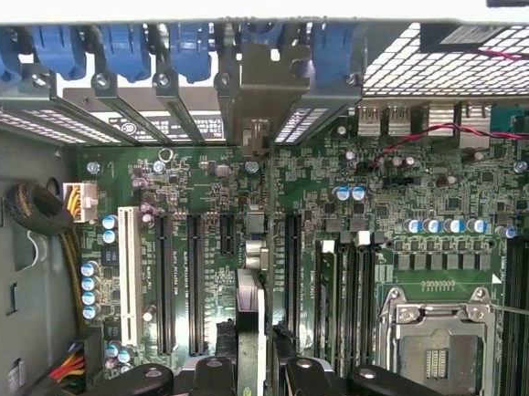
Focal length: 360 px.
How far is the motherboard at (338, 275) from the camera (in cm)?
22.9
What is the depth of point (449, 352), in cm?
23.1
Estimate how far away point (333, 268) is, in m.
0.228
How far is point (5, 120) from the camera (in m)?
0.149
